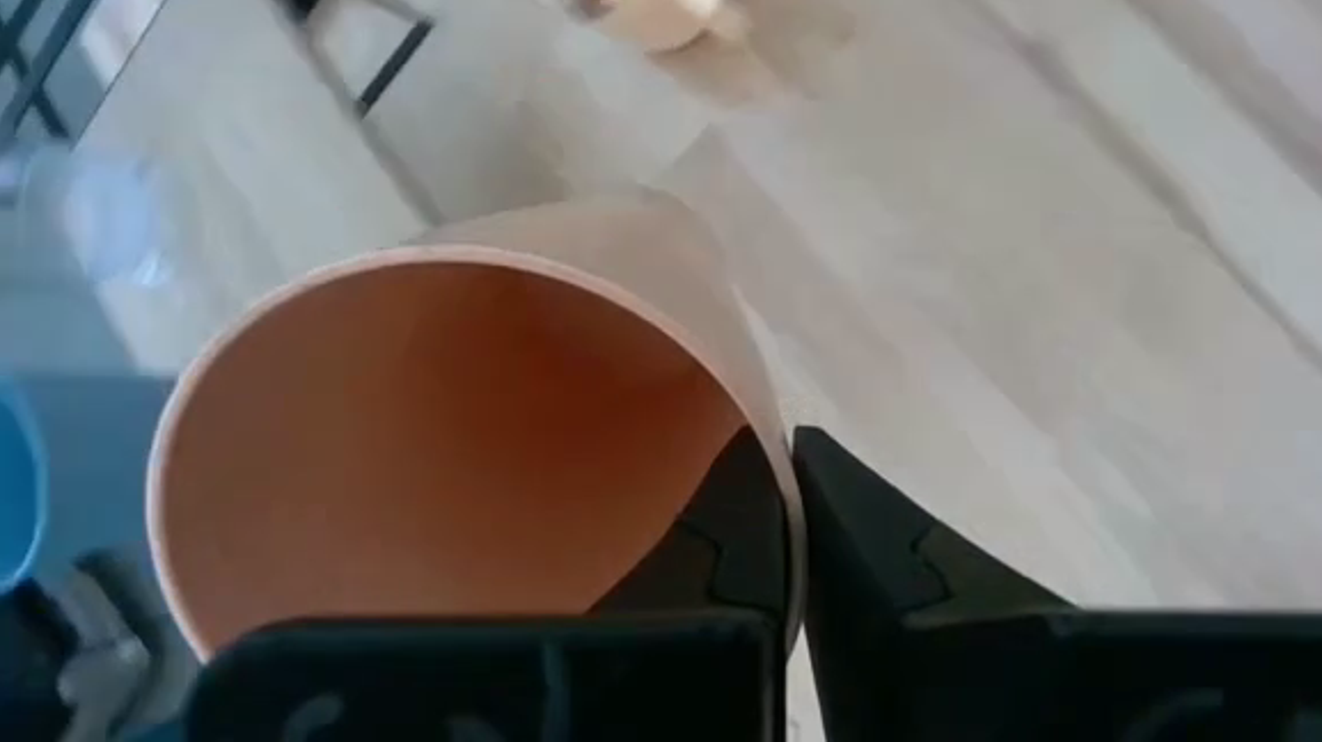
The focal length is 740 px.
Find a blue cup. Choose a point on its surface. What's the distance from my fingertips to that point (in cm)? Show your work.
Where the fingertips would meet: at (784, 466), depth ≈ 11.0 cm
Blue cup: at (65, 424), depth ≈ 26.5 cm
Ahead = object depth - fingertip depth = 26.5 - 11.0 = 15.5 cm
Right of the fingertips ≈ -24.5 cm
Down from the fingertips ≈ 1.3 cm
Distance = sqrt(ahead^2 + right^2 + down^2) = sqrt(15.5^2 + (-24.5)^2 + 1.3^2) = 29.0 cm
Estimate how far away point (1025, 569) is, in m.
0.372
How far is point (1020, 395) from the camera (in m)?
0.370
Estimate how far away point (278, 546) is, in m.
0.115
